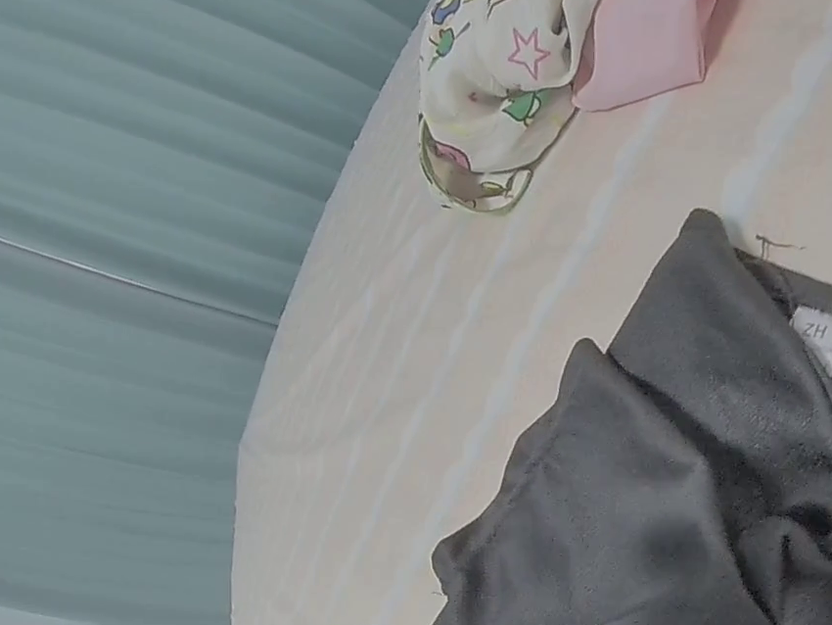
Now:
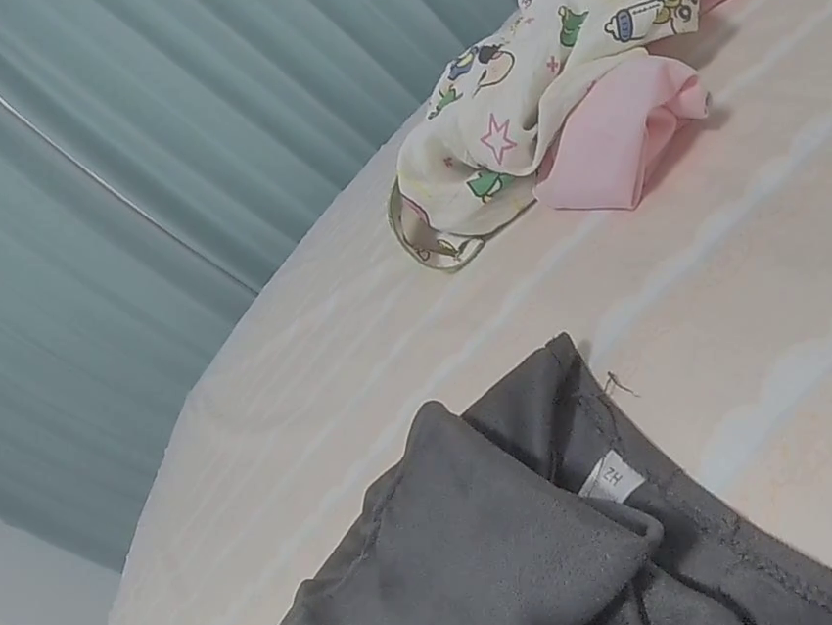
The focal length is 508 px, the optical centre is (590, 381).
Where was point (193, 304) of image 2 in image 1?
[218, 355]
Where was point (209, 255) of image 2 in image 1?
[220, 304]
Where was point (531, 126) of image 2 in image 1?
[560, 30]
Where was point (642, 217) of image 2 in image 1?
[716, 86]
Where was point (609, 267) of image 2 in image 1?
[702, 141]
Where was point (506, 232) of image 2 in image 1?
[554, 153]
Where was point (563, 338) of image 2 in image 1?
[700, 213]
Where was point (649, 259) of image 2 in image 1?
[747, 119]
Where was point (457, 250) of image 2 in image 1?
[505, 187]
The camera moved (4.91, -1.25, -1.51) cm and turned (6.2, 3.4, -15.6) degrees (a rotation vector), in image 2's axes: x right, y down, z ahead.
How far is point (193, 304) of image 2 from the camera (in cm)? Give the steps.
In image 1: (218, 355)
Lens distortion: too large to triangulate
Estimated depth ~ 139.5 cm
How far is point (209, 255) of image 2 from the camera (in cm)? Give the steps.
In image 1: (220, 304)
Lens distortion: too large to triangulate
Estimated depth ~ 134.0 cm
